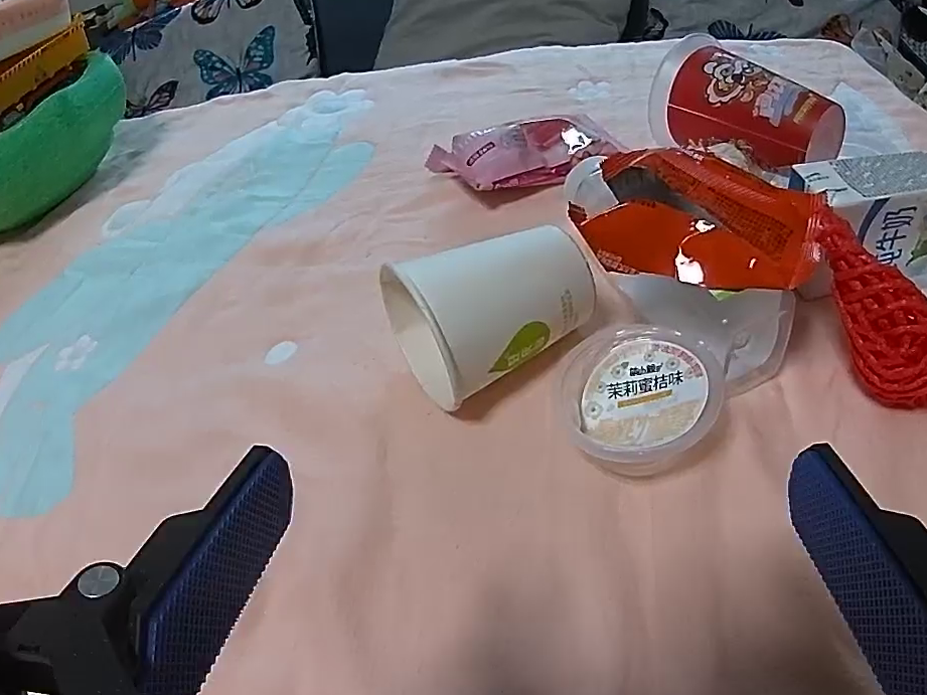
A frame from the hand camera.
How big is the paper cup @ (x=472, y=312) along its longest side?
About 0.103 metres, I think.
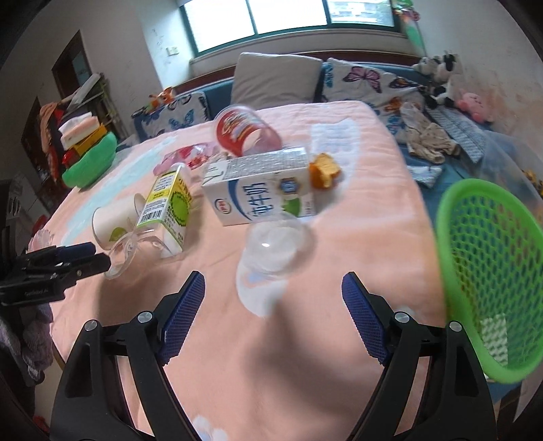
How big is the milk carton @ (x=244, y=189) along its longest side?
About 0.104 metres, I think.
